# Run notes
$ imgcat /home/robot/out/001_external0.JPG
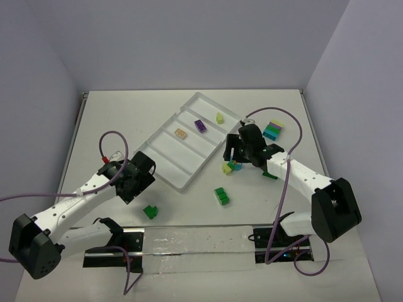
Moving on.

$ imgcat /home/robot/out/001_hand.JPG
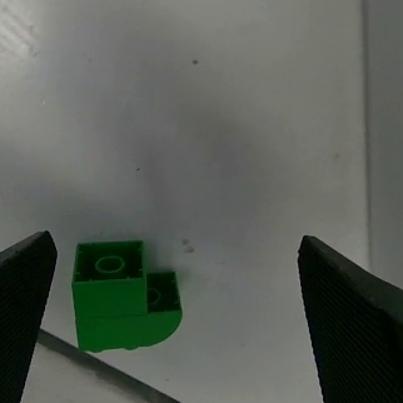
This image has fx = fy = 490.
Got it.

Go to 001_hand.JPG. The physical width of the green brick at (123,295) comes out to 0.031 metres.
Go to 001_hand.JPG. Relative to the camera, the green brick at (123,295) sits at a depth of 0.211 metres.
